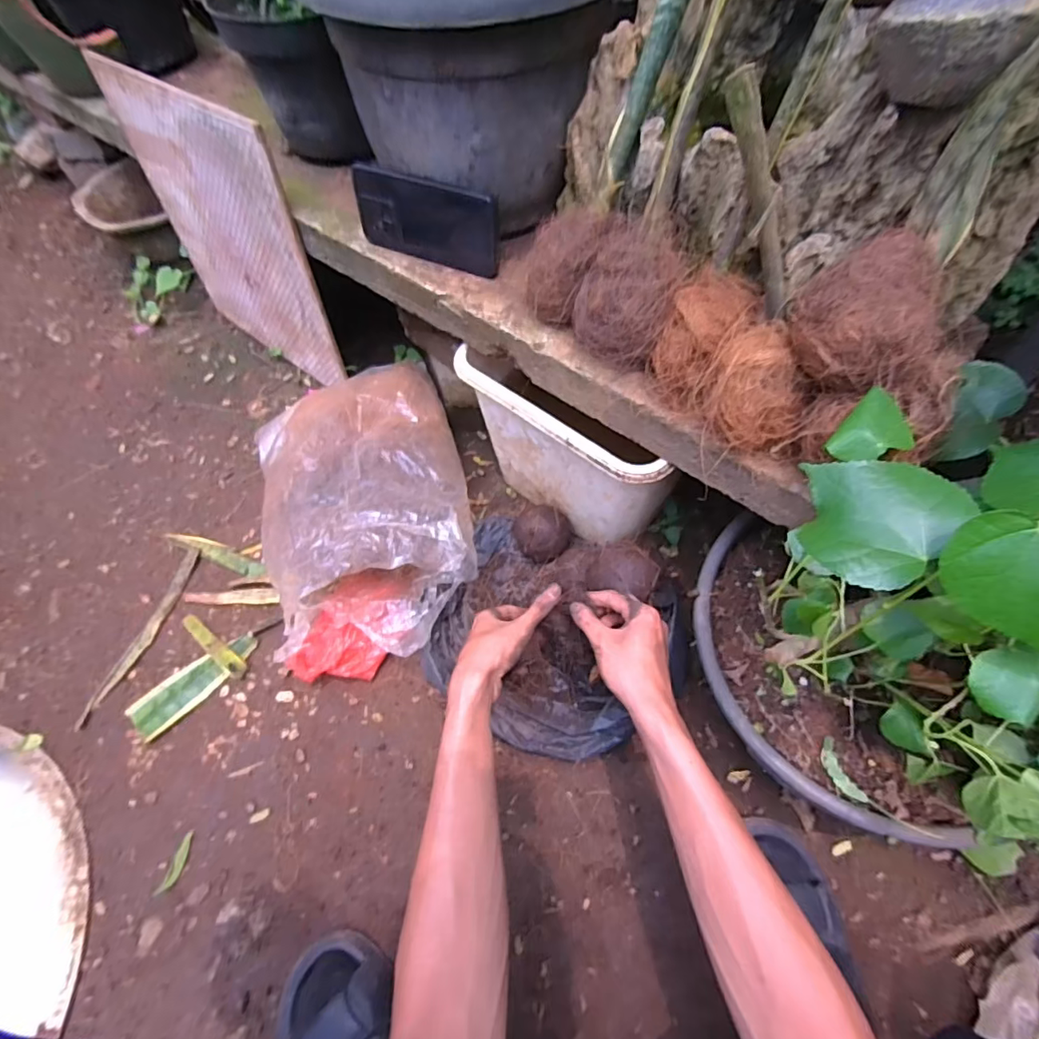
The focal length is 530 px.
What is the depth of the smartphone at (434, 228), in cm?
56.0
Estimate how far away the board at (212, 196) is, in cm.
79.5
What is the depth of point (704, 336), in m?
0.412
